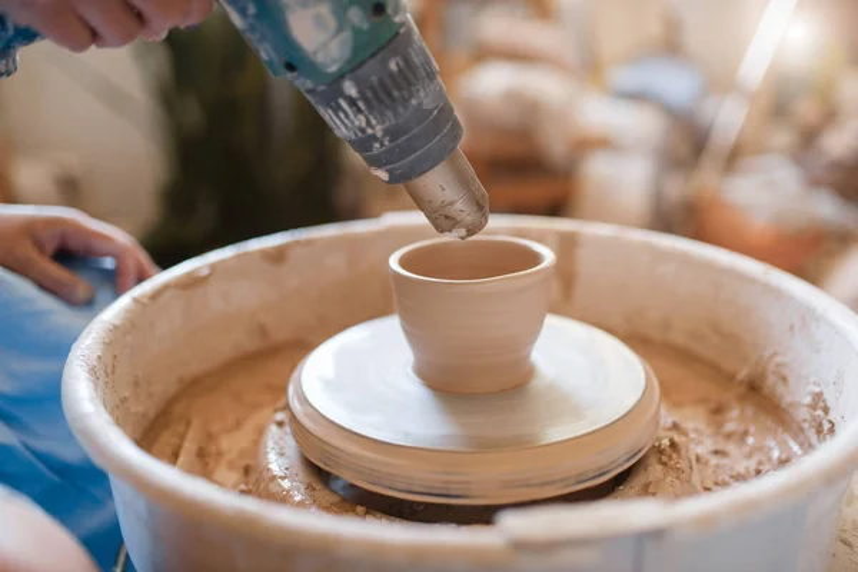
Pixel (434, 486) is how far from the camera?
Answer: 594 mm
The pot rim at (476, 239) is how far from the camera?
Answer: 693 mm
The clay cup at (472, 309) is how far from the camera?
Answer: 631 mm
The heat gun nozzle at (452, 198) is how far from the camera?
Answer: 609 mm
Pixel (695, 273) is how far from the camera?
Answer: 802 mm
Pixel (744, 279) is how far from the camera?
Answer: 767 mm
